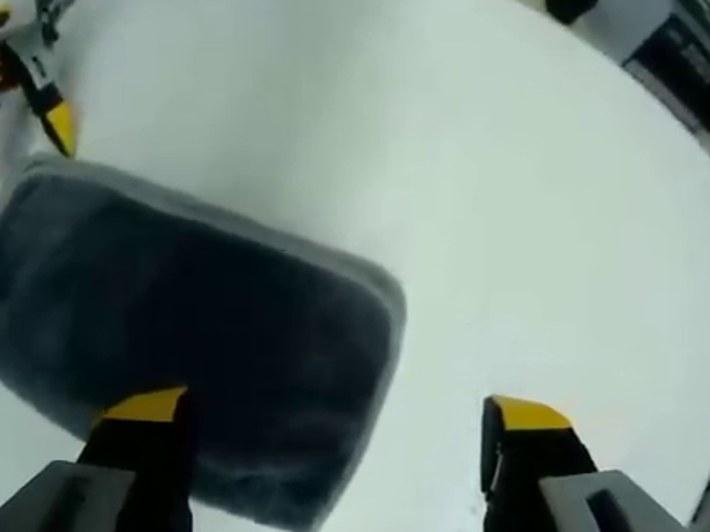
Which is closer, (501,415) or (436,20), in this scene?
(501,415)

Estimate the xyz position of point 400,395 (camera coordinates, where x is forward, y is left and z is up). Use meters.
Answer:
(0.223, -0.032, -0.088)

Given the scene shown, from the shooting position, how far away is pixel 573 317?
0.826 ft

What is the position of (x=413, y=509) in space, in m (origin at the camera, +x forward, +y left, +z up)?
(0.211, -0.048, -0.184)

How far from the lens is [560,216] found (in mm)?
263

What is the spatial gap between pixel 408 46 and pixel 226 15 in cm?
17.6

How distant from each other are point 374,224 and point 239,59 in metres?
0.181

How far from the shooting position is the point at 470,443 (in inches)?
8.84

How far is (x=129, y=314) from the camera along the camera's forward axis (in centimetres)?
17.8

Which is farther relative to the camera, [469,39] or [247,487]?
[469,39]

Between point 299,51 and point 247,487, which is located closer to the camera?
point 247,487

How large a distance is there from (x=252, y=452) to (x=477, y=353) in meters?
0.165

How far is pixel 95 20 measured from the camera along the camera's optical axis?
227 millimetres

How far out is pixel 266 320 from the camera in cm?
19.6

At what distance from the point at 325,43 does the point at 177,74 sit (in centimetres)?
13.2

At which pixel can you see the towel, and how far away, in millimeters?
[168,330], 182 millimeters

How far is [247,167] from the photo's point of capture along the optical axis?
0.230 meters

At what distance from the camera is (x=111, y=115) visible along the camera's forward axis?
0.718 feet
